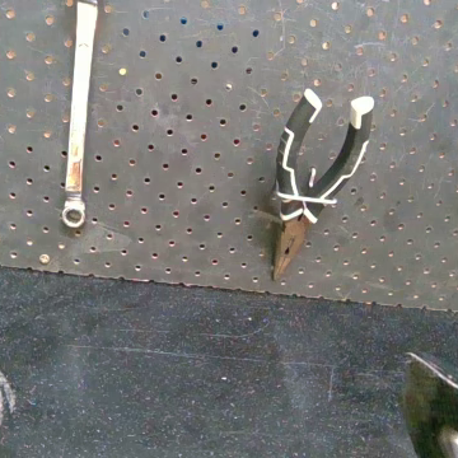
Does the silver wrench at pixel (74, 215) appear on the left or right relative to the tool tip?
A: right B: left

B

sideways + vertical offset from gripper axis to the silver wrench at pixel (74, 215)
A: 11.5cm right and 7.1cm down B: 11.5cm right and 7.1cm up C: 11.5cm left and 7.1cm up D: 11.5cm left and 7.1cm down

D

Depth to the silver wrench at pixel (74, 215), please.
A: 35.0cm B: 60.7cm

A

